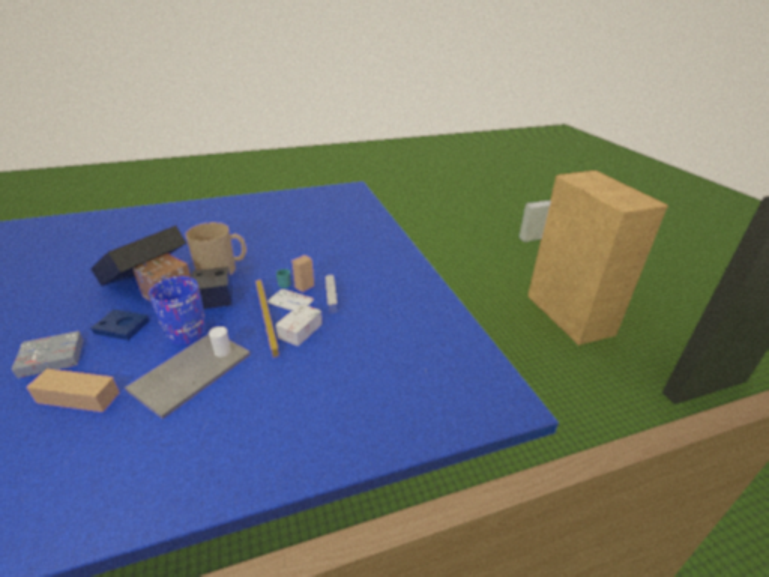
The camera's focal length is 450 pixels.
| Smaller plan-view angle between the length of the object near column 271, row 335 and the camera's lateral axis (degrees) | 70 |
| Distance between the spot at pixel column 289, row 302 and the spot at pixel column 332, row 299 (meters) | 0.104 |
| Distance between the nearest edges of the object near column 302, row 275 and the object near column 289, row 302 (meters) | 0.012 |
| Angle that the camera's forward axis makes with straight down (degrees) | 56 |
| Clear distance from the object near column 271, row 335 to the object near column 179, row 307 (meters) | 0.113 |
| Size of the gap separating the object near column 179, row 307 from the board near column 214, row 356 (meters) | 0.012 |
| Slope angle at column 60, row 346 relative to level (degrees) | 0 |
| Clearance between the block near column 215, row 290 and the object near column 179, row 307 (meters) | 0.037 |
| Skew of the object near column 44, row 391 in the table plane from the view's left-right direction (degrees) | 9 |
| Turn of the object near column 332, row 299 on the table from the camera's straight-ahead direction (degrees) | 9 |
